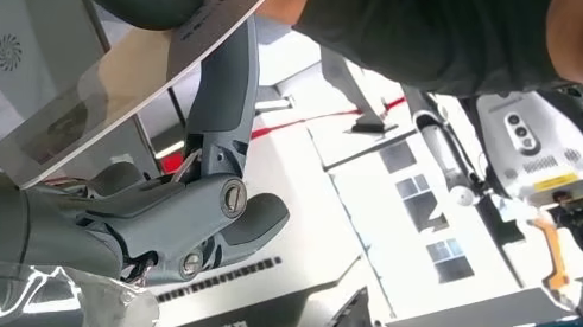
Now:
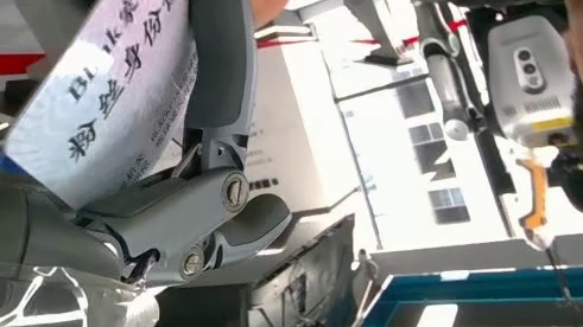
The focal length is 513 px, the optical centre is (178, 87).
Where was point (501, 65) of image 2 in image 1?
[494, 131]
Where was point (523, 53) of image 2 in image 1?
[512, 118]
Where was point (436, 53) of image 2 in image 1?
[429, 124]
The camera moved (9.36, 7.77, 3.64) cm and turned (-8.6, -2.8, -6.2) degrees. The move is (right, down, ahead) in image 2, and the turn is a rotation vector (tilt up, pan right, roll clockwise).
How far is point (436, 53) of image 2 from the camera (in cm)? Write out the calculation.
In image 1: (429, 124)
Lens distortion: small
With the camera's turn undone = (429, 124) rotated by (8.6, 2.8, 6.2) degrees = (458, 76)
Disparity in y = 76 - 53 = 23 px
Pixels from centre = 76 - 87 = -11 px
Depth = (focal length * move down - pixels from centre * move ahead) / disparity = (513 * 7.77 - (-11) * 3.64) / 23 = (3986.01 - (-40.04)) / 23 = 4026.05 / 23 = 175.0 cm
